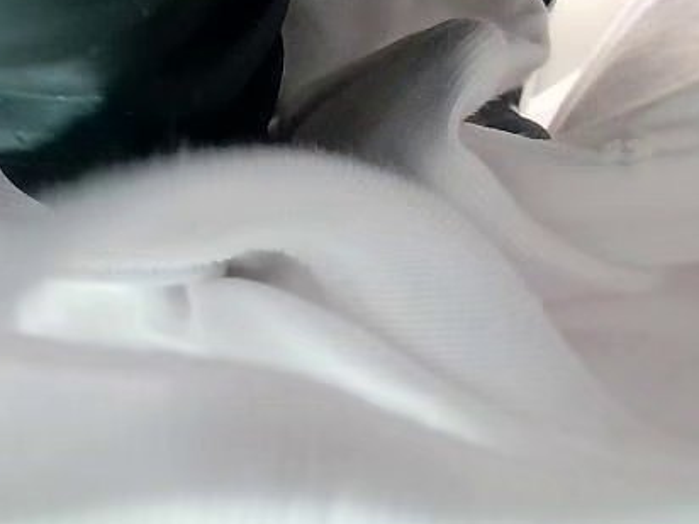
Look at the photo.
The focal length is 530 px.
**I'm trying to tell which is farther from the camera, pixel 46,29 or pixel 270,509. Answer in a sentence.**
Between pixel 46,29 and pixel 270,509, the more distant from the lens is pixel 270,509.

**Compare the depth of pixel 139,231 and pixel 681,507; which is closer to the camera? Answer in a sentence.**
Between pixel 681,507 and pixel 139,231, the nearer to the camera turns out to be pixel 139,231.

**What's the range from the camera to pixel 82,419 in centimetres? Answer in a sentence.**
The photo places pixel 82,419 at a depth of 7.1 cm.

**How far does the camera sit from pixel 60,504 in centimetres? Answer in a sentence.**
Measured from the camera, pixel 60,504 is 7.1 cm away.

**What's the distance to pixel 27,226 from the camera position in centimetres? Answer in a sentence.**
The camera sees pixel 27,226 at a depth of 5.9 cm.

**Distance of pixel 270,509 relative to pixel 60,504 in centimetres? Answer in a sentence.**
The actual distance between pixel 60,504 and pixel 270,509 is close to 3.0 cm.

